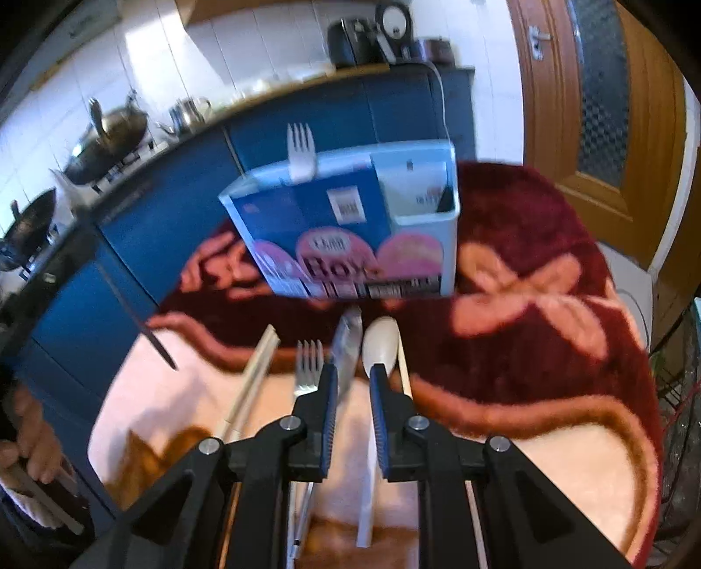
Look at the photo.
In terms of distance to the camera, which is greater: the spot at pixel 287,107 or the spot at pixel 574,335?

the spot at pixel 287,107

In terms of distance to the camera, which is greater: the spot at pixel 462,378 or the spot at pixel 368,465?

the spot at pixel 462,378

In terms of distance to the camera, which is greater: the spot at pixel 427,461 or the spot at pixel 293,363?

the spot at pixel 293,363

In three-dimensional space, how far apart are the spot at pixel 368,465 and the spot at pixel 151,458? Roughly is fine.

8in

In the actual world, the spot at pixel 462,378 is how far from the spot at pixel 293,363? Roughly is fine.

5in

